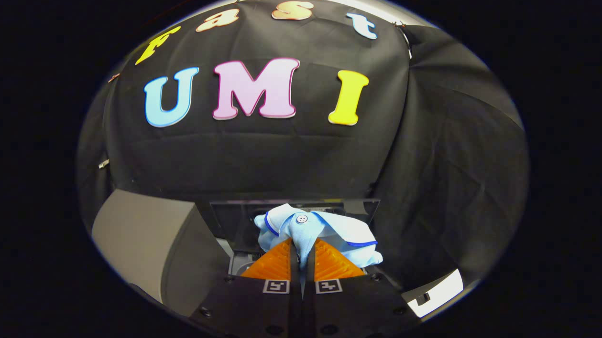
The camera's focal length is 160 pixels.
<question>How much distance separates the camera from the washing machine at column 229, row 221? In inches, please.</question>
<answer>12.1 in</answer>
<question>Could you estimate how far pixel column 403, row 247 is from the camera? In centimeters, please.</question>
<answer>64.4 cm</answer>
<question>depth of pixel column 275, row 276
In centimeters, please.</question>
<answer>7.3 cm</answer>
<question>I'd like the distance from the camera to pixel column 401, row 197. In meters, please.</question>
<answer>0.718 m</answer>
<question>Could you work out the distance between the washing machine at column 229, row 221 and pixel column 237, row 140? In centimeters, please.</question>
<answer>44.8 cm</answer>
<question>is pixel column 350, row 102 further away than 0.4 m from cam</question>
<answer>yes</answer>
